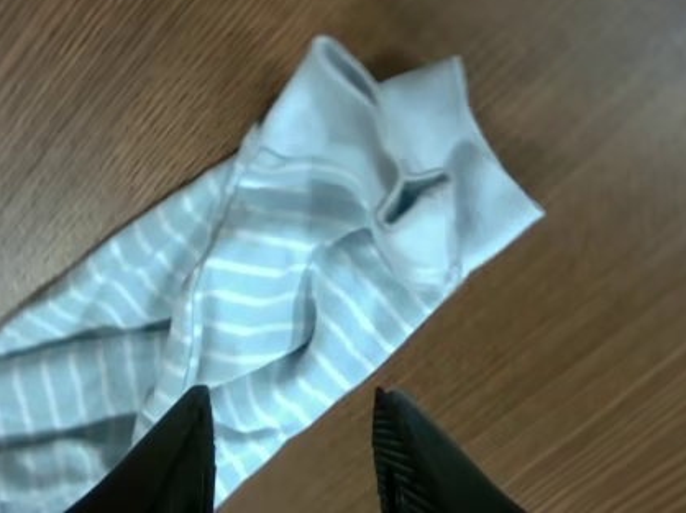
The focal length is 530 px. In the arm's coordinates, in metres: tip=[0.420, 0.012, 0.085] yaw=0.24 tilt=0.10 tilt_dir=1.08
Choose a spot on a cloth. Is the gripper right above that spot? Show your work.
Cloth: pixel (255, 294)
Spot straight below the gripper: (290, 242)
Offset right in the image ≈ -0.012 m
Offset up in the image ≈ -0.016 m
Image right, in the arm's axes = (cos(yaw), sin(yaw)) = (cos(0.24), sin(0.24)) = (0.971, 0.238)
Image up, in the arm's axes = (-sin(yaw), cos(yaw)) = (-0.238, 0.971)
Move = offset right * image right + offset up * image up = -0.012 * (0.971, 0.238) + (-0.016) * (-0.238, 0.971) = (-0.008, -0.018) m
New position = tip + move = (0.420, 0.012) + (-0.008, -0.018) = (0.412, -0.006) m
Distance to move = sqrt((-0.008)^2 + (-0.018)^2) = 0.01970 m
Lined up (within 0.02 m)? 0.01970 < 0.02, so yes
